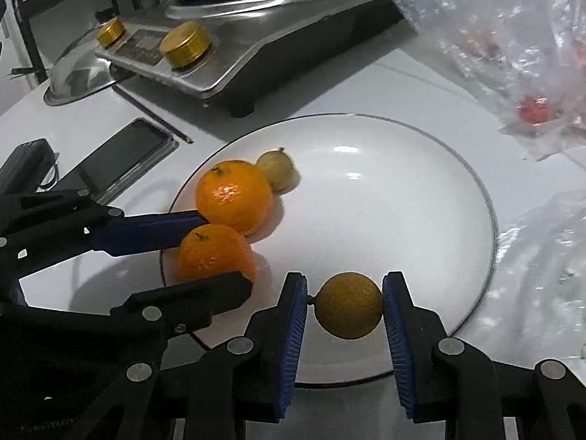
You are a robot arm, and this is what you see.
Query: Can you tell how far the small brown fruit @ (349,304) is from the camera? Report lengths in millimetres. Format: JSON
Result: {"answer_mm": 110}
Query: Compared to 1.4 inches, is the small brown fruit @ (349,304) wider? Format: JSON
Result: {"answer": false}
